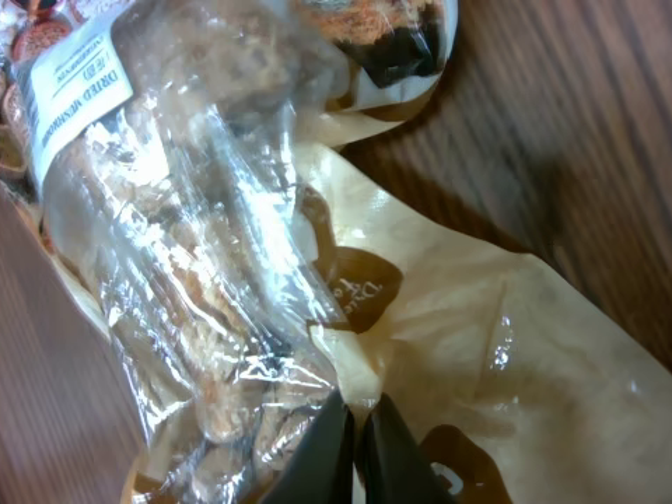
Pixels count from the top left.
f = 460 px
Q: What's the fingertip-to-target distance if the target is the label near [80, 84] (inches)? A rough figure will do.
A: 5
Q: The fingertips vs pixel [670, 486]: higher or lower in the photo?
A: higher
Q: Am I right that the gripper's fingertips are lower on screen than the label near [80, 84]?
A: yes
